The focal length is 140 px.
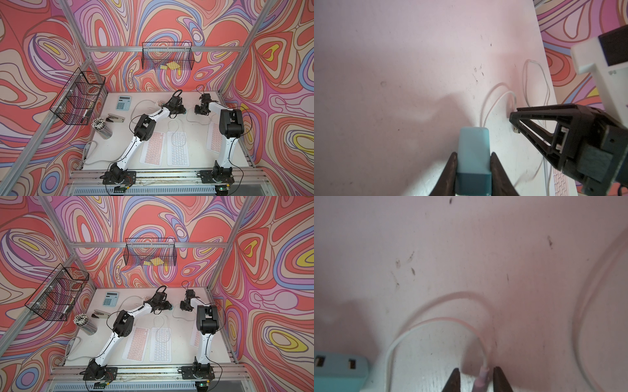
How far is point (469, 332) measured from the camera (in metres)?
0.100

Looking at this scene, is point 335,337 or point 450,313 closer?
point 450,313

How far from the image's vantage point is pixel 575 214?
0.081 metres

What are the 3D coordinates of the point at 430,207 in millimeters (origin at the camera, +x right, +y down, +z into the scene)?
(-29, -58, 103)

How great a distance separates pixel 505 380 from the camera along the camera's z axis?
0.258ft

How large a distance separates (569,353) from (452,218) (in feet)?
0.375

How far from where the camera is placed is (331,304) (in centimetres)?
12.9

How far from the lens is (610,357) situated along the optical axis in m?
0.078

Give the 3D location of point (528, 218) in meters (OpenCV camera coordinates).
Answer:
(0.037, -0.045, 0.087)

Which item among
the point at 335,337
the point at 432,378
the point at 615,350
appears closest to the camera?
the point at 615,350

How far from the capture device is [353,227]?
0.120 meters

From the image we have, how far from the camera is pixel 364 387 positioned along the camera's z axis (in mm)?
125

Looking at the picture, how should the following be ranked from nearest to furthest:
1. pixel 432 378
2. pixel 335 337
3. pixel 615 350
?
pixel 615 350 → pixel 432 378 → pixel 335 337

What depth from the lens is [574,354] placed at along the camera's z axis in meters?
0.083

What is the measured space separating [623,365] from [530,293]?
66 mm

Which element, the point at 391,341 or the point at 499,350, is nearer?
the point at 499,350

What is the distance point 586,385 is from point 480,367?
67 millimetres

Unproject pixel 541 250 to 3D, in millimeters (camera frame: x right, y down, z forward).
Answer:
(45, -25, 86)

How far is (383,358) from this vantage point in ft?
0.390

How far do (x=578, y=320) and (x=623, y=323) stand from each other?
0.075 feet

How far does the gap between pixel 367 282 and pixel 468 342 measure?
9.3 centimetres

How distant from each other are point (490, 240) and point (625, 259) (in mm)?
79

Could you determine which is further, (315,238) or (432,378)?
(315,238)
